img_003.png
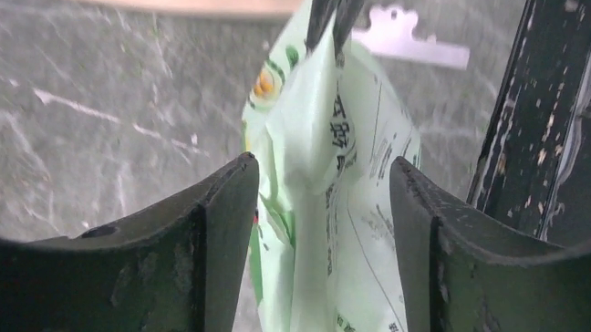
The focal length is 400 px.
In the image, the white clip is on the right.
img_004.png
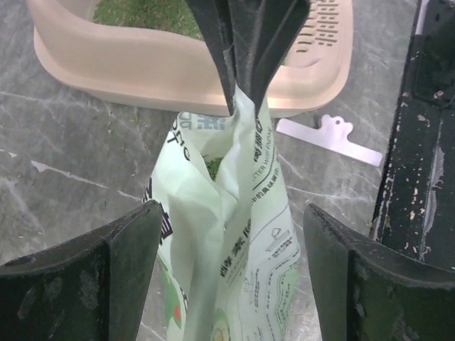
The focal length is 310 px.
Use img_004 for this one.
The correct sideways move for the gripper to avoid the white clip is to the left.
